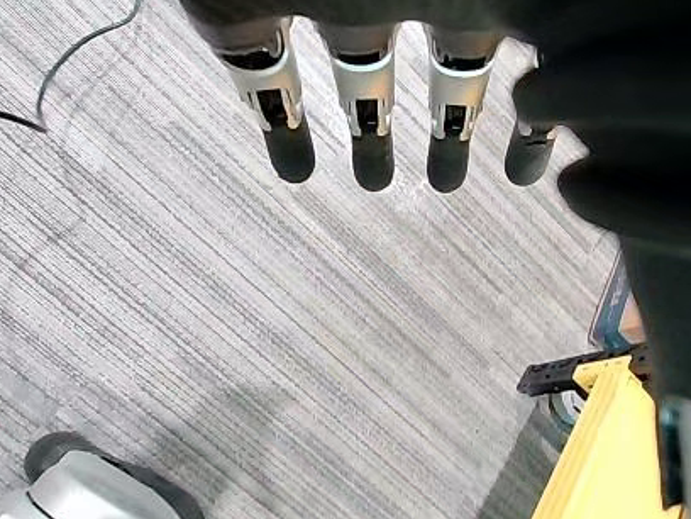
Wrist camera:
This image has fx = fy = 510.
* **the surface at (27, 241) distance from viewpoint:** 23.3 inches
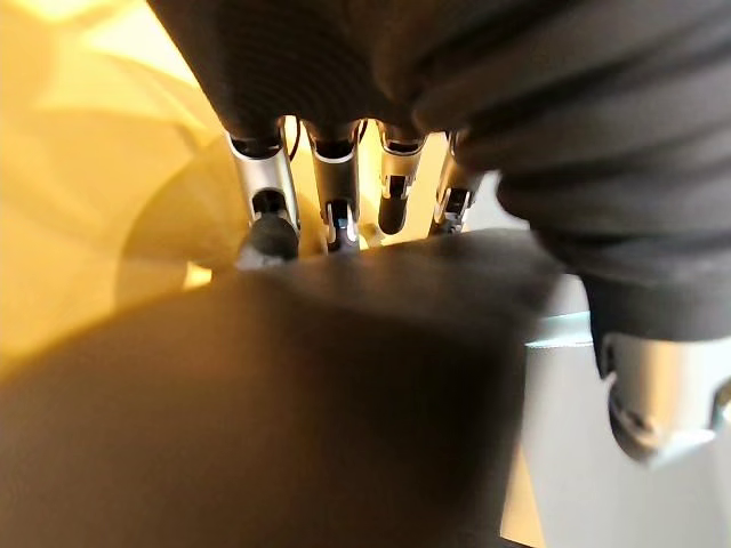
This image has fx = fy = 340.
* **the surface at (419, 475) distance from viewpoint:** 2.6 inches
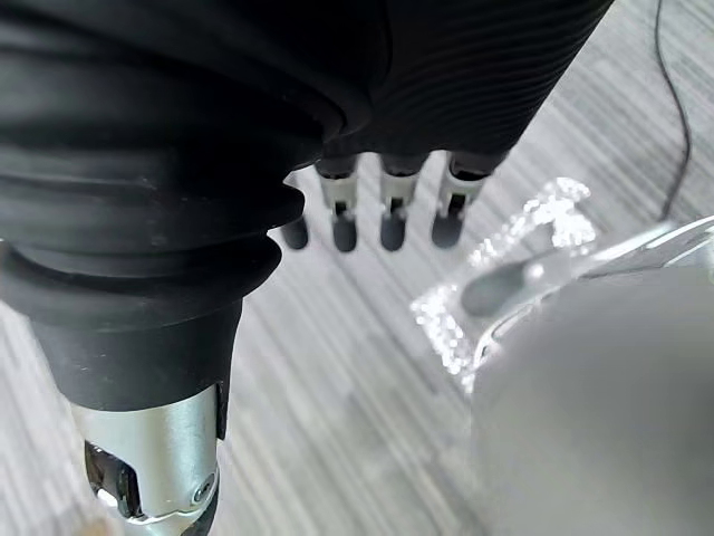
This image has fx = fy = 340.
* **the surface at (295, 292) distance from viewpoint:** 25.8 inches
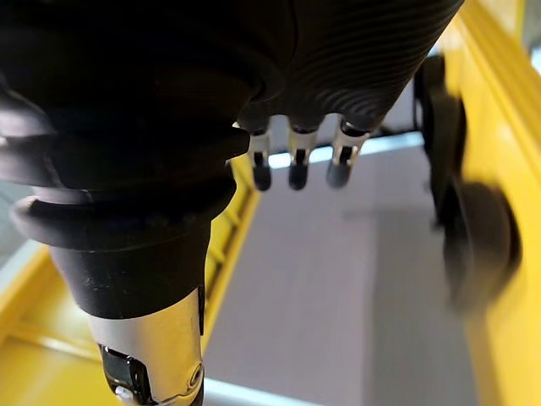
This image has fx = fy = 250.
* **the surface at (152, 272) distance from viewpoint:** 2.5 inches
